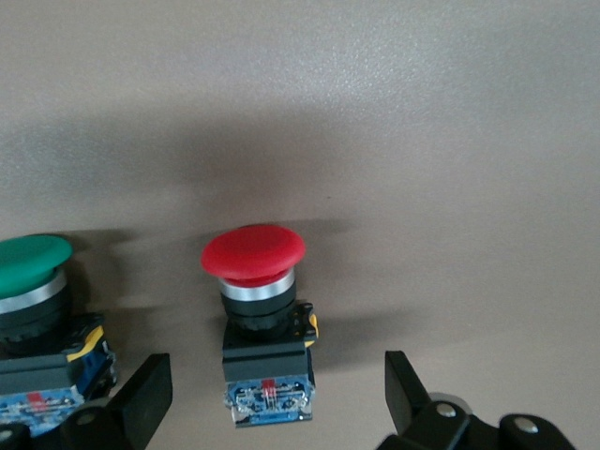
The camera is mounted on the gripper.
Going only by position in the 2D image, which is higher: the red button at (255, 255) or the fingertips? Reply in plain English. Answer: The red button at (255, 255) is higher in the 2D image.
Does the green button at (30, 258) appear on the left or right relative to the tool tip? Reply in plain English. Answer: The green button at (30, 258) lies to the gripper's left.
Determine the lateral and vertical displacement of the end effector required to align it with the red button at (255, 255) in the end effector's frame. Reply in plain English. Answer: For a straight-on approach to the red button at (255, 255), shift the end effector 0.7 cm left and 5.2 cm up.
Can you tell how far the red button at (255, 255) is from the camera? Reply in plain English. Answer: The range from the camera to the red button at (255, 255) is 13.4 cm.
